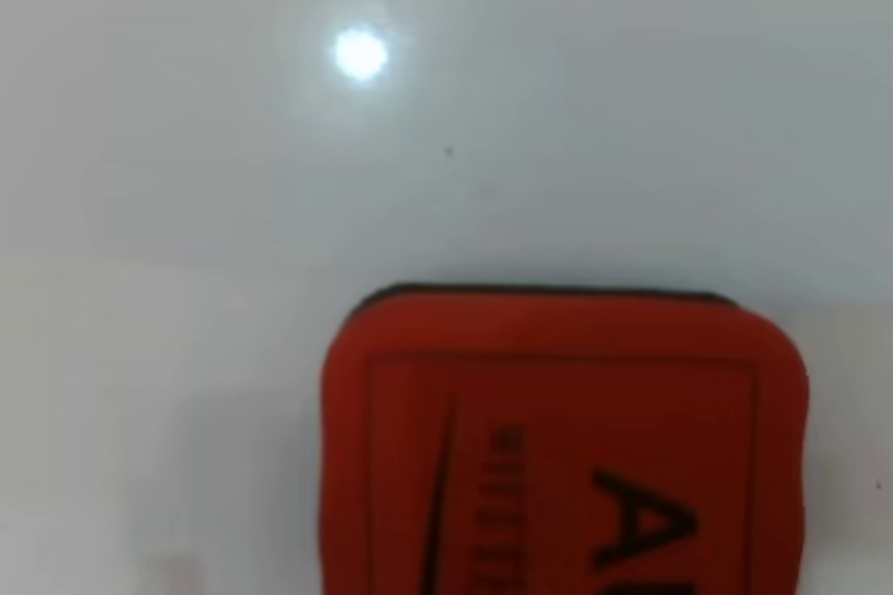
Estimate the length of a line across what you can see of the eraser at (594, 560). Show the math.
Actual size ≈ 6.0 cm
Opposite edges: (321, 560), (799, 560)
Size in the image = 799 - 321 = 478 px
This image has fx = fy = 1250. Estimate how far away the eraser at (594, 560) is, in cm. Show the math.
Depth = focal length * actual size / size in the image = 1250 * 6.0 / 478 = 15.7 cm
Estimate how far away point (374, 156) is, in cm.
16.8
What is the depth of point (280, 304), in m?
0.17
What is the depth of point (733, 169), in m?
0.17
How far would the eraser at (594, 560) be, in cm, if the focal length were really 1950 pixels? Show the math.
Depth = focal length * actual size / size in the image = 1950 * 6.0 / 478 = 24.5 cm
